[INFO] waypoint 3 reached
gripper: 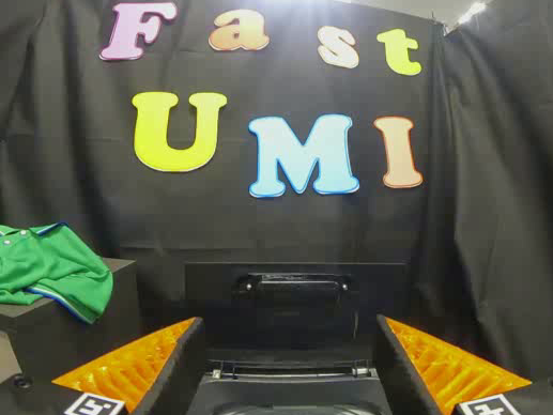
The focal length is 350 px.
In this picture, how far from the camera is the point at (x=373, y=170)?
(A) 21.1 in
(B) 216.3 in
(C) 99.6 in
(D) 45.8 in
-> (D)
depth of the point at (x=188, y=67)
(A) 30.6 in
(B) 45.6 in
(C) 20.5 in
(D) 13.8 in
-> (B)
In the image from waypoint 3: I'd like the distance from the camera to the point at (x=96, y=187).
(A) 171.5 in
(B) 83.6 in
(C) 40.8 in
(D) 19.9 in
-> (C)
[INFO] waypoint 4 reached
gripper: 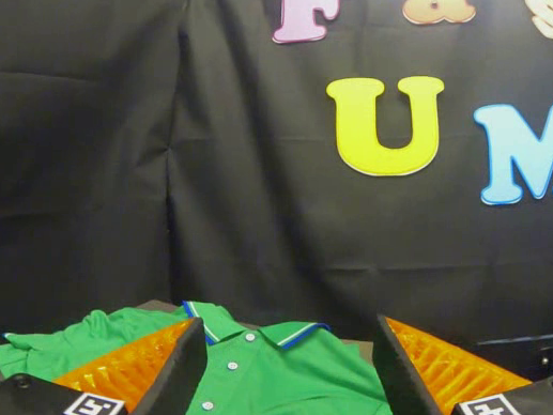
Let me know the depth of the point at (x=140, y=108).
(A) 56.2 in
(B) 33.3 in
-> (B)
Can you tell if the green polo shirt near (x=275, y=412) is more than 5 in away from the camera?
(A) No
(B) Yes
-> (B)
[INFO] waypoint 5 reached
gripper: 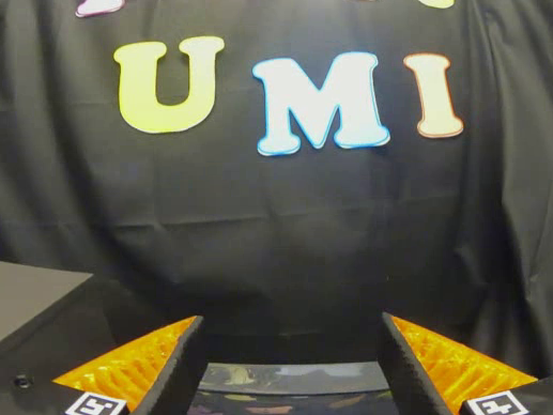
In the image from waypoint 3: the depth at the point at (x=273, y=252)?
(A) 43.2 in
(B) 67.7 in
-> (A)
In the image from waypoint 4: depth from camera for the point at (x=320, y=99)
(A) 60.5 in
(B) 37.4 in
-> (B)
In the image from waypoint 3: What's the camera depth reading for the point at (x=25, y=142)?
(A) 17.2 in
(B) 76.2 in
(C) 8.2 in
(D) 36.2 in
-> (D)
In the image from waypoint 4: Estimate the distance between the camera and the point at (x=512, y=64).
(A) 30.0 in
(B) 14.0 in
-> (A)
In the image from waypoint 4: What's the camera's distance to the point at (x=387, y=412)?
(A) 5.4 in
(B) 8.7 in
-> (B)
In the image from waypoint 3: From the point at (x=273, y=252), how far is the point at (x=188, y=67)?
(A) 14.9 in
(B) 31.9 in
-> (B)
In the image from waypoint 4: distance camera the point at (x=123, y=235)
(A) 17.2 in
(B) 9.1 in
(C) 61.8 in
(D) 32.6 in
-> (D)
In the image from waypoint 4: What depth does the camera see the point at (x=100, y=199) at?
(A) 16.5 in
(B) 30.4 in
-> (B)
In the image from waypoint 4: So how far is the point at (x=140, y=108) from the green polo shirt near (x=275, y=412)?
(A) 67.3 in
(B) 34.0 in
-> (B)
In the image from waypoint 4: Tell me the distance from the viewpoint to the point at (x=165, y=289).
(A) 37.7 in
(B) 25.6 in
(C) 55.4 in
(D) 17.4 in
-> (A)
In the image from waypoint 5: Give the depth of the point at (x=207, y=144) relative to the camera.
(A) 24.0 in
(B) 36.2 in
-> (B)
